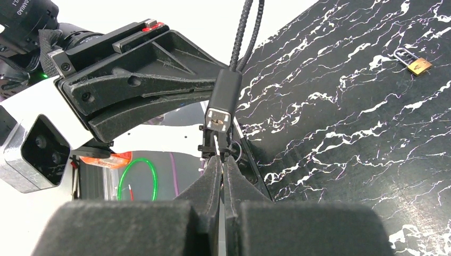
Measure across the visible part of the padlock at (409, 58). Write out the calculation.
True span ≈ 7.7 cm
Edges: (397, 49), (425, 71)
Span in pixels = √((425 - 397)² + (71 - 49)²) = 36 px
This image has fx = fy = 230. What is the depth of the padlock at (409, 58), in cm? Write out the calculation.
Distance = focal length · true span / span in pixels = 230 · 7.7 / 36 = 49.2 cm
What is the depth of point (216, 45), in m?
0.709
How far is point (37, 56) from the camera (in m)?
0.225
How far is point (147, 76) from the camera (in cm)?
16.7
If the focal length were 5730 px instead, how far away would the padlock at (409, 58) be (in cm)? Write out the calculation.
Distance = focal length · true span / span in pixels = 5730 · 7.7 / 36 = 1225.6 cm
